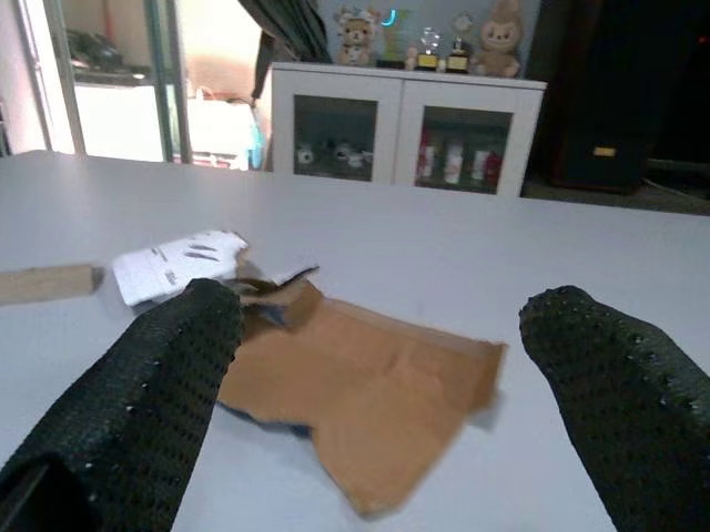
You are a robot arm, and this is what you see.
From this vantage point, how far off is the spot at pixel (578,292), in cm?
9.5 centimeters
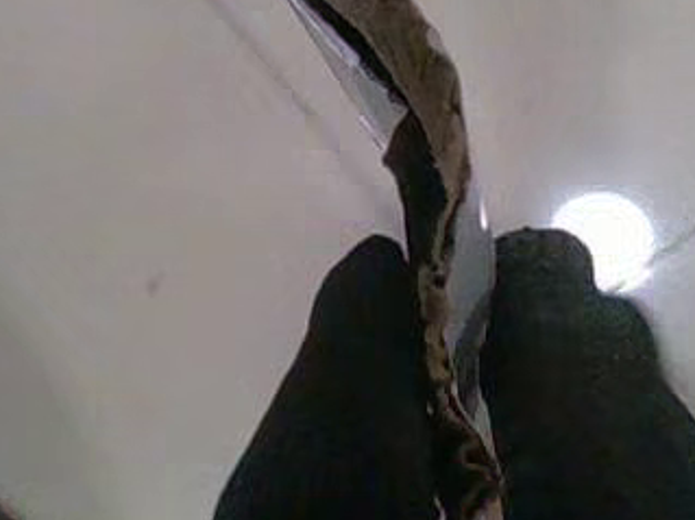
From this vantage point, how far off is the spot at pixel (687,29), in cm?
56.0 centimeters
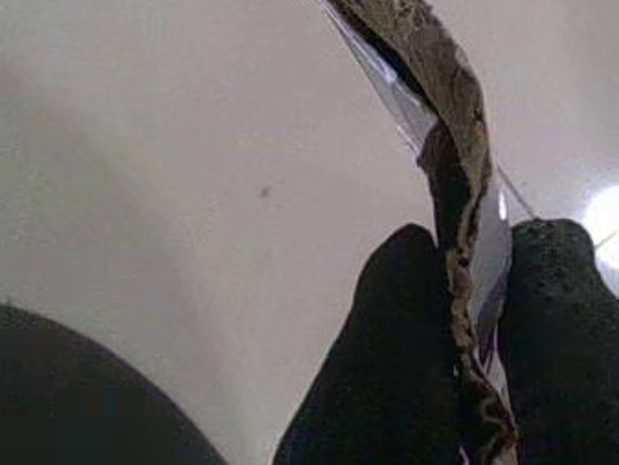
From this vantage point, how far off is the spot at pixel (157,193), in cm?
68.3 centimeters
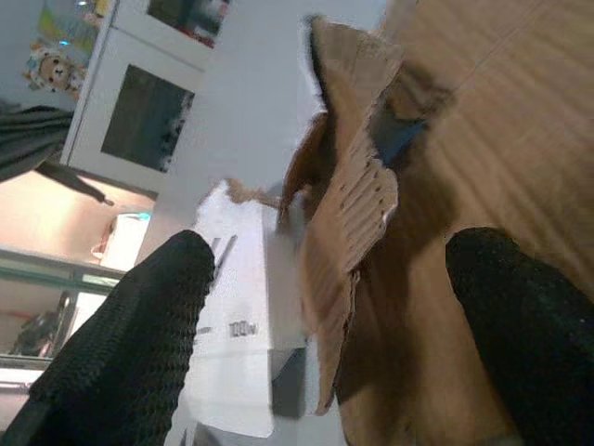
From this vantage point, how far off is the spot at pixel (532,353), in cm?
6.7 centimeters
